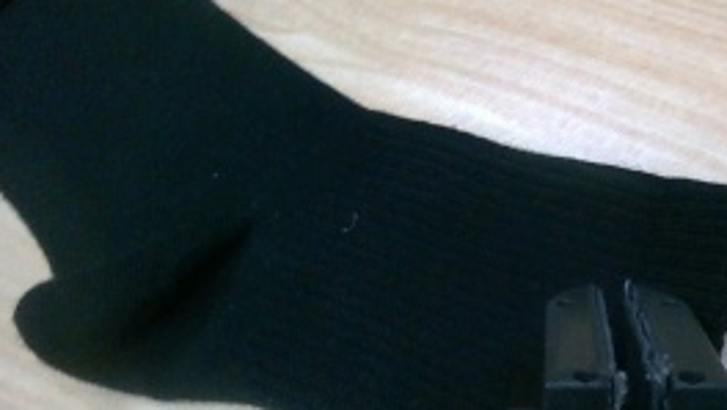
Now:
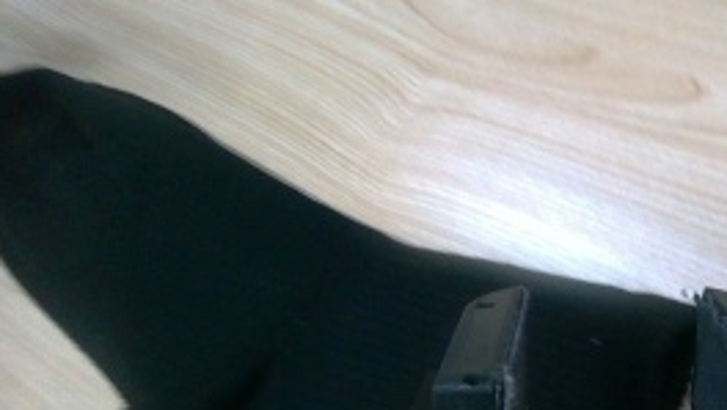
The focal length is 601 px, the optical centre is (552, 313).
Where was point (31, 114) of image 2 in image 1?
out of view
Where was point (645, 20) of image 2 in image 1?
out of view
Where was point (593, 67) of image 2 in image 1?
out of view
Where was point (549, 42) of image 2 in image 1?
out of view
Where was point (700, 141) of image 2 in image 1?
out of view
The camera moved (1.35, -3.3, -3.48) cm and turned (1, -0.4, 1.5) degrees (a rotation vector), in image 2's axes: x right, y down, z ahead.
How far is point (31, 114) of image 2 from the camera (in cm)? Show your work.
Match in image 1: out of view, so can't triangulate
Depth by eye ≈ 22.3 cm
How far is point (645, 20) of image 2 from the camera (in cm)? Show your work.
Match in image 1: out of view, so can't triangulate
Depth by eye ≈ 21.5 cm
